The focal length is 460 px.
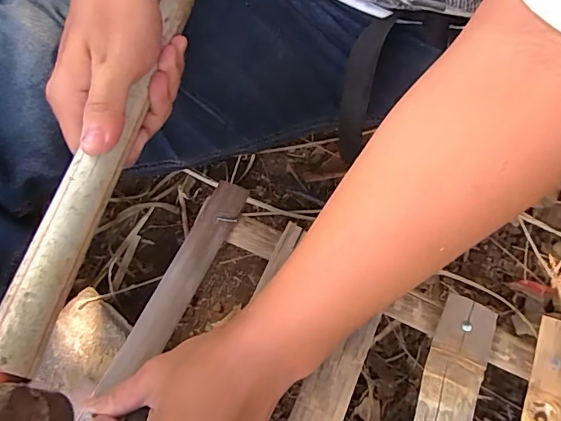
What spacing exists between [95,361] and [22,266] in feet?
0.47

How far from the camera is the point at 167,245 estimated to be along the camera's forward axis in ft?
1.42

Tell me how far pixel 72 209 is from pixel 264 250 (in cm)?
17.2

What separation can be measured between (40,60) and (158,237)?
0.632 feet

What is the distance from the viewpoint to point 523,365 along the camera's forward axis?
34.1 cm

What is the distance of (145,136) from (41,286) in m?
0.10

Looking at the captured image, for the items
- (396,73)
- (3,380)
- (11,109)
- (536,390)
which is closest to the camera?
(3,380)

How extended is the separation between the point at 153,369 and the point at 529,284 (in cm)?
35.2

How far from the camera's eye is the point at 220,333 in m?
0.28

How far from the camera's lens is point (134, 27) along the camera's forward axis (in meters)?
0.24

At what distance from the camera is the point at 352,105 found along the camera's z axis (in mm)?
373

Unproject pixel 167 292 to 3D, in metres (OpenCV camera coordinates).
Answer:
(-0.084, 0.060, 0.339)

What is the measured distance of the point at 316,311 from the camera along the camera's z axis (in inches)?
9.73

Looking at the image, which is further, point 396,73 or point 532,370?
point 396,73

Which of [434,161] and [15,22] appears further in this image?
[15,22]

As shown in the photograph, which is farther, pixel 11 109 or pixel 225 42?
pixel 225 42

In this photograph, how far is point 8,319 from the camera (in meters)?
0.20

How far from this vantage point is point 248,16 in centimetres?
35.3

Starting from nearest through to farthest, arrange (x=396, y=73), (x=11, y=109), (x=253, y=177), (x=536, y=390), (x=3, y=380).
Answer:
(x=3, y=380)
(x=11, y=109)
(x=536, y=390)
(x=396, y=73)
(x=253, y=177)

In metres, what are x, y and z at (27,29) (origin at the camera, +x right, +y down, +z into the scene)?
(-0.168, -0.120, 0.292)

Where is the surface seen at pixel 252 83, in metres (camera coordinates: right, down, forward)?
(-0.022, -0.100, 0.355)

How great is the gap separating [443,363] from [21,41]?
357mm

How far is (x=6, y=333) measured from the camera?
19.3cm
